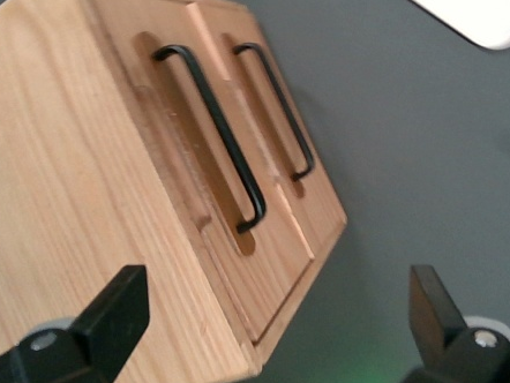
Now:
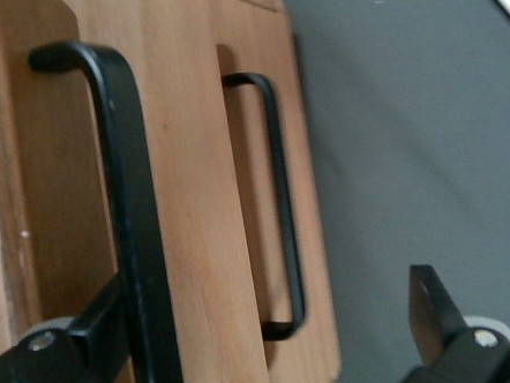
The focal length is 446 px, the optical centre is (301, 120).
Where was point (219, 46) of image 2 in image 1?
[223, 34]
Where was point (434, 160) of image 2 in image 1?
[361, 70]
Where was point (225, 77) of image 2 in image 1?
[232, 49]
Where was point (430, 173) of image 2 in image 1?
[361, 78]
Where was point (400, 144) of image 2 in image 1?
[340, 67]
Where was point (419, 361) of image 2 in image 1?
[389, 191]
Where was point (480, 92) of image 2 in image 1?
[374, 22]
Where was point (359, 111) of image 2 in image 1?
[310, 55]
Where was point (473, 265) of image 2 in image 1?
[401, 122]
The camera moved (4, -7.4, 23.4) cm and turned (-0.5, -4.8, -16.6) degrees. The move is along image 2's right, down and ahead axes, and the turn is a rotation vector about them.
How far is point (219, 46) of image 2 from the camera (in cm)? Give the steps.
Same point in image 1: (223, 34)
Lens distortion: small
Corrected for the turn = (223, 34) rotated by (0.5, 4.8, 16.6) degrees = (288, 18)
Shift in x = 288 - 219 = 69 px
Pixels from centre = 288 - 301 = -13 px
Depth = (focal length · move right - pixels from centre · move ahead) / shift = (446 · 4 - (-13) · 23.4) / 69 = (1784 - (-304.2)) / 69 = 2088.2 / 69 = 30.3 cm
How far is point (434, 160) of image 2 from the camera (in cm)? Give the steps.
Same point in image 1: (361, 70)
Lens distortion: small
Corrected for the turn = (361, 70) rotated by (0.5, 4.8, 16.6) degrees = (412, 90)
Shift in y = 90 - 160 = -70 px
Pixels from centre = 90 - 120 = -30 px
Depth = (focal length · move down - pixels from centre · move ahead) / shift = (446 · (-7.4) - (-30) · 23.4) / (-70) = (-3300.4 - (-702)) / (-70) = -2598.4 / (-70) = 37.1 cm
